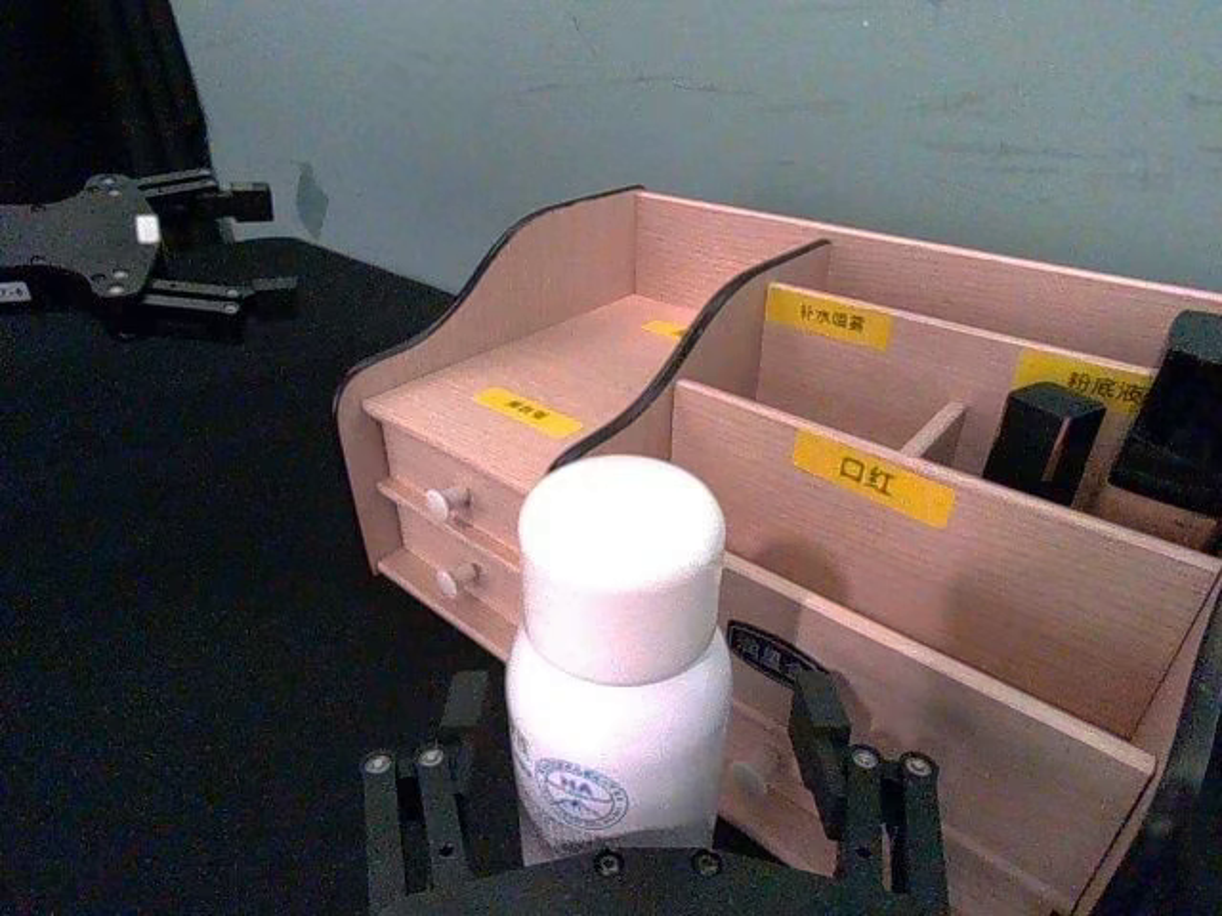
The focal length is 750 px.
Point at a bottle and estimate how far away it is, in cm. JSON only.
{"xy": [617, 678], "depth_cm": 12.5}
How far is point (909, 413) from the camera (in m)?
0.273
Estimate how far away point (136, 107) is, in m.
0.806
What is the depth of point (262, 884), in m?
0.219
